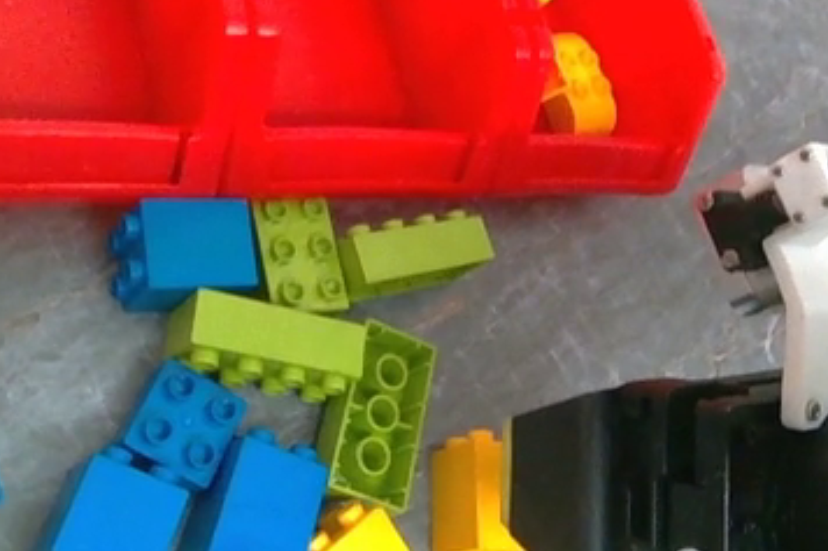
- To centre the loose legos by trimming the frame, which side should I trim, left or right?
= right
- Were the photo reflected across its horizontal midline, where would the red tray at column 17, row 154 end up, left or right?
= left
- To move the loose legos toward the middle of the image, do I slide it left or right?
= right
